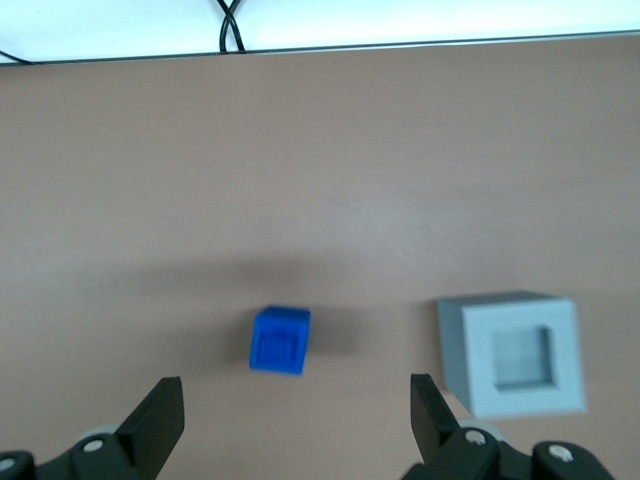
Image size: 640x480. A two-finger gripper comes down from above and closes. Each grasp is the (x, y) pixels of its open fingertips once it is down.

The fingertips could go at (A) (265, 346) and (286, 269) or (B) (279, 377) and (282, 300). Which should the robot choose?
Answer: B

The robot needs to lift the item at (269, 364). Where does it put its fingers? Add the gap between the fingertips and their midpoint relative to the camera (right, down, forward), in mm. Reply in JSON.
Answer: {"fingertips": [[246, 335], [319, 342]], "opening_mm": 68, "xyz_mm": [-38, 90, 354]}

